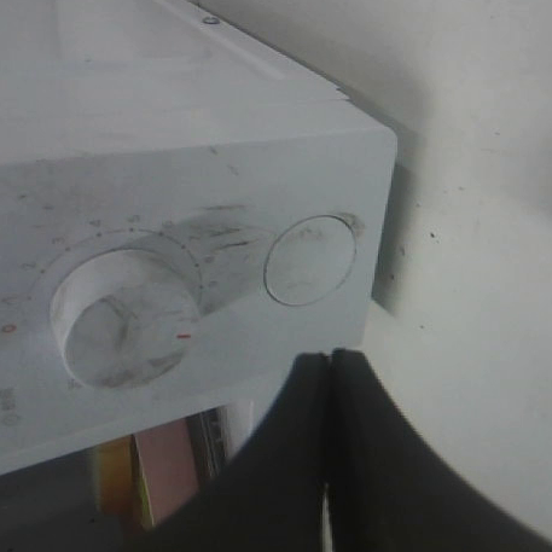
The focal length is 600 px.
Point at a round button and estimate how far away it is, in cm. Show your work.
Position in the image: (311, 257)
Edges: (267, 288), (352, 232)
Apparent size = √((352 − 267)² + (288 − 232)²) = 102 px
True size ≈ 3.5 cm
Depth = focal length × true size ÷ apparent size = 600 × 3.5 ÷ 102 = 20.6 cm
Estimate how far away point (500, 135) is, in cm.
18.7
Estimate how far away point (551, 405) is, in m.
0.186
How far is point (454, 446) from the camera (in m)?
0.231
